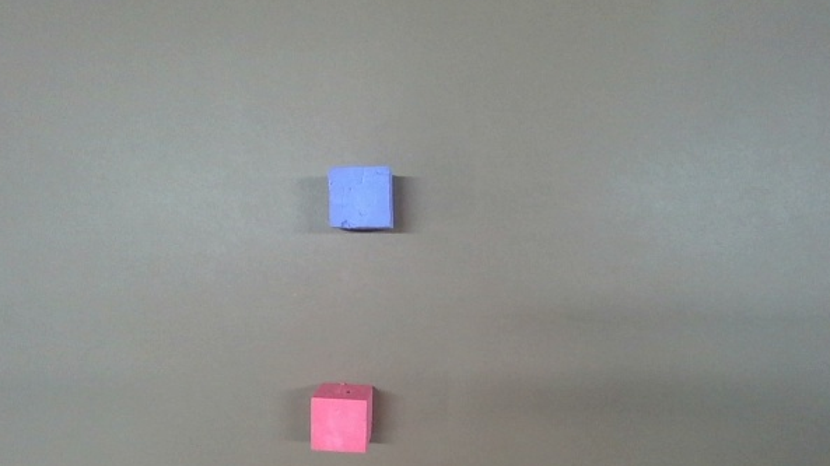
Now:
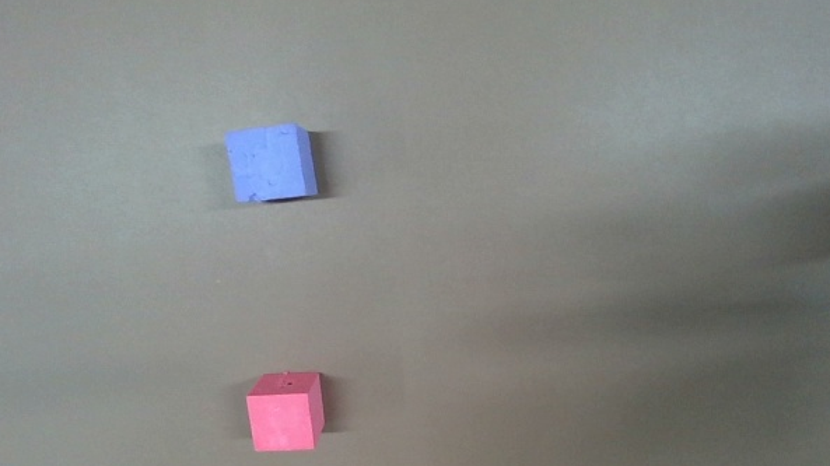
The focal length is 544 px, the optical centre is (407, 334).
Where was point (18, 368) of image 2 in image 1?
[101, 355]
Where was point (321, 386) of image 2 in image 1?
[373, 399]
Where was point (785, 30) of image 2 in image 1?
[798, 134]
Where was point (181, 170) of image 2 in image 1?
[277, 196]
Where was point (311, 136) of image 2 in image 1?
[395, 179]
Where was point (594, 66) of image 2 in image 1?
[639, 146]
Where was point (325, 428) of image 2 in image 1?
[372, 438]
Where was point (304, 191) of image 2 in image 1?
[389, 222]
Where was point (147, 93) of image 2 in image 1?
[259, 129]
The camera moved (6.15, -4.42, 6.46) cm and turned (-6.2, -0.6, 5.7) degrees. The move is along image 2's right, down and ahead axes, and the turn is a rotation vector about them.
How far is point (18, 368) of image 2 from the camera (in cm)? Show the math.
Match in image 1: (101, 355)
Lens distortion: small
Without the rotation = (101, 355) rotated by (6.2, 0.6, -5.7) degrees = (109, 326)
Disparity in x = 109 - 18 = 91 px
Pixels from centre = 109 - 407 = -298 px
Depth = (focal length × move right - pixels from centre × move ahead) / disparity = (544 × 6.15 - (-298) × 6.46) / 91 = (3345.6 - (-1925.08)) / 91 = 5270.68 / 91 = 57.9 cm
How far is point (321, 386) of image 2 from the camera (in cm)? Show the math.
Match in image 1: (373, 399)
Lens distortion: small
Without the rotation = (373, 399) rotated by (6.2, 0.6, -5.7) degrees = (383, 343)
Disparity in x = 383 - 321 = 62 px
Pixels from centre = 383 - 407 = -24 px
Depth = (focal length × move right - pixels from centre × move ahead) / disparity = (544 × 6.15 - (-24) × 6.46) / 62 = (3345.6 - (-155.04)) / 62 = 3500.64 / 62 = 56.5 cm
